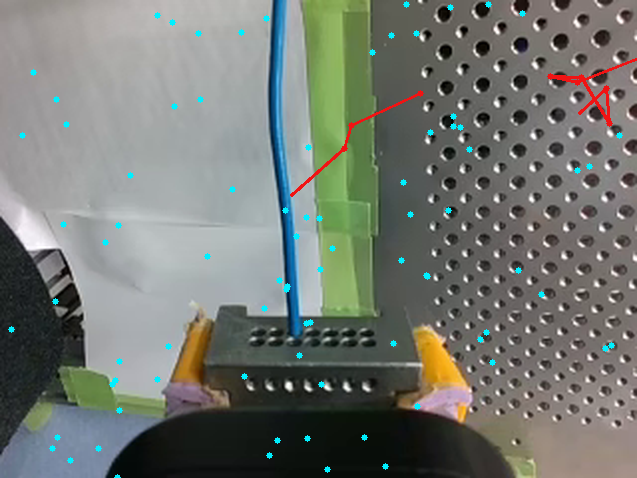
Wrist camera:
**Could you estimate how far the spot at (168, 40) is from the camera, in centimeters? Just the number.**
39.9

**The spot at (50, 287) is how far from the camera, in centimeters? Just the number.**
58.1

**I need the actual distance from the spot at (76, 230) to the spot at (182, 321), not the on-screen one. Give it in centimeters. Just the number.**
12.5

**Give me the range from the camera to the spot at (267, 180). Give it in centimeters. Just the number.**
42.2

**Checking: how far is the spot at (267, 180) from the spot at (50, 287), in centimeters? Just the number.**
29.0

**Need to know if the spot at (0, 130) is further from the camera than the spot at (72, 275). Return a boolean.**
False

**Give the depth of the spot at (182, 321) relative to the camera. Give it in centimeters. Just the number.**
52.5

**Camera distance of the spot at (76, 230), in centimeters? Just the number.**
53.1

